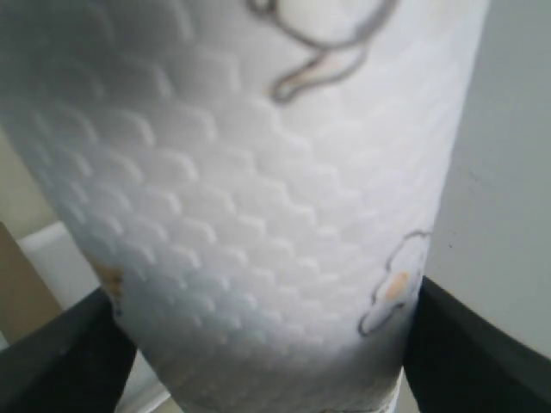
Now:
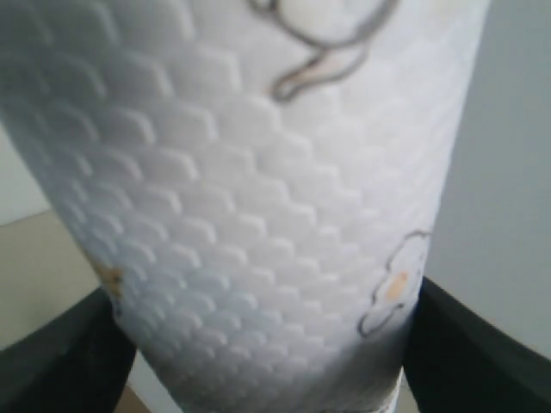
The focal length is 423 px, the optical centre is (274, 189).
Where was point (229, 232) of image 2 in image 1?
moved
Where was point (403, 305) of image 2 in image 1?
moved
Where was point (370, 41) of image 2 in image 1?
moved
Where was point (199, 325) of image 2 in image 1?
moved
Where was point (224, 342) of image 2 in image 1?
moved
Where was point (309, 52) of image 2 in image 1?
moved
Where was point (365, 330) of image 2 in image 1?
moved
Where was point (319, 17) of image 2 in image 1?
moved
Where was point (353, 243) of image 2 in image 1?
moved
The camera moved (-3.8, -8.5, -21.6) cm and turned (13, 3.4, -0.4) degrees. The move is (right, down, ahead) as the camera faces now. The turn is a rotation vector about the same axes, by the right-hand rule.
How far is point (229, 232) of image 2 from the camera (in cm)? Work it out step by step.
Same point in image 1: it moved, so can't triangulate
Depth ≈ 6.1 cm
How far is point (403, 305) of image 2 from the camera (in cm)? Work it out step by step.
Same point in image 1: it moved, so can't triangulate
Depth ≈ 8.4 cm
